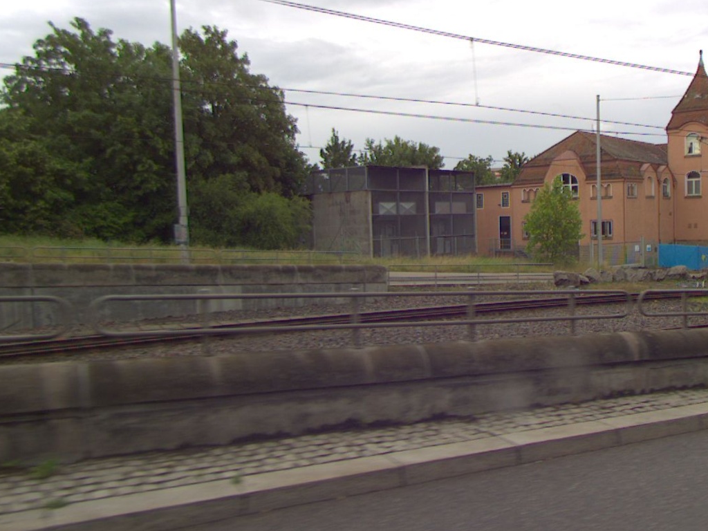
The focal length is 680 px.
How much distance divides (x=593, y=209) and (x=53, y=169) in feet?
133

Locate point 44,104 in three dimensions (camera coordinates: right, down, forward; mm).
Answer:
(-18412, -9349, 44169)

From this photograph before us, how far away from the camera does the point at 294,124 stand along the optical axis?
50.7 meters

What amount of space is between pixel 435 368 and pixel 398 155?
194ft

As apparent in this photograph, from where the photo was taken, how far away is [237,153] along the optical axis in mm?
45159

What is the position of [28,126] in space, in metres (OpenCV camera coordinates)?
(-20.28, -8.46, 46.28)

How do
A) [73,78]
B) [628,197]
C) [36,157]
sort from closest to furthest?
[36,157], [73,78], [628,197]

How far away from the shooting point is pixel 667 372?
6.56 metres

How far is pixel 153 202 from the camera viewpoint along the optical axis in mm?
43604

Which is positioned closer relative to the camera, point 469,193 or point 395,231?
point 395,231

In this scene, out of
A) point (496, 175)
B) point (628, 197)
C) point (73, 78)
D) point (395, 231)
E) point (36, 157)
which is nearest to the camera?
point (36, 157)

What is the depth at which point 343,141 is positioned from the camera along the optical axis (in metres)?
61.3

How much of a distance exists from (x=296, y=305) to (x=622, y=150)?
45.5 m

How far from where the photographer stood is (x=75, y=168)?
41432mm

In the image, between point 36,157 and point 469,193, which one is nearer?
point 36,157

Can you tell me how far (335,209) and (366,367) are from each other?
46.6 metres

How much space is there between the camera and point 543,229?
46179mm

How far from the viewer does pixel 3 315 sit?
1914 centimetres

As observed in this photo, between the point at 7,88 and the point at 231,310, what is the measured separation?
39.5 metres

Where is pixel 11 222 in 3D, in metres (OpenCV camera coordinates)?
(-18.40, -2.29, 40.19)

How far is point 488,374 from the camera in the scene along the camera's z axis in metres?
5.70

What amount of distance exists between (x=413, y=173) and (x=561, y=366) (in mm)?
48734

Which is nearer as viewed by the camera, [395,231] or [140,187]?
[140,187]
